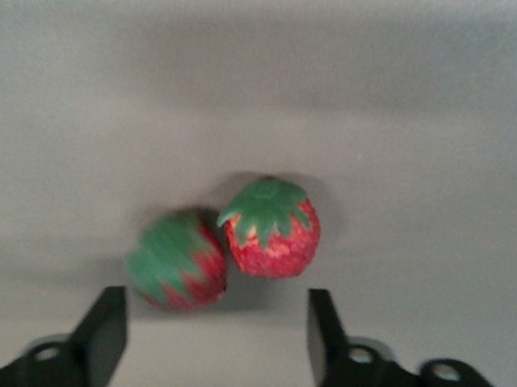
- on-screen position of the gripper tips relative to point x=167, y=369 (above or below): above
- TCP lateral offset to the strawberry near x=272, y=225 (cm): right 1.7
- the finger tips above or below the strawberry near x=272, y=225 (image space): below
